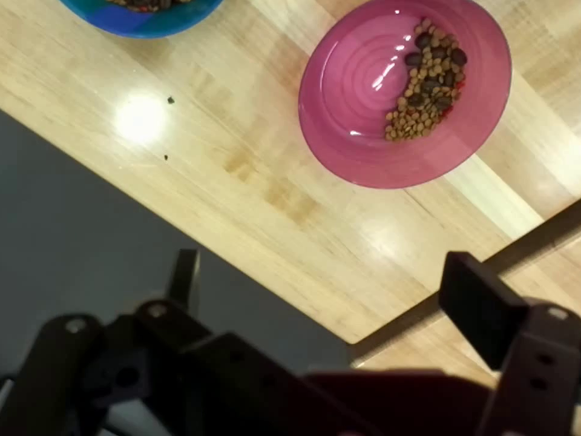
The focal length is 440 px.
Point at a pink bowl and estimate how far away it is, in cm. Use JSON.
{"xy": [353, 80], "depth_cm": 30.0}
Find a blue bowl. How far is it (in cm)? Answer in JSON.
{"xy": [133, 25], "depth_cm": 25.3}
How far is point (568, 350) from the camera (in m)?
0.093
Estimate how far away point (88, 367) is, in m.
0.094
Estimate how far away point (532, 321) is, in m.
0.112
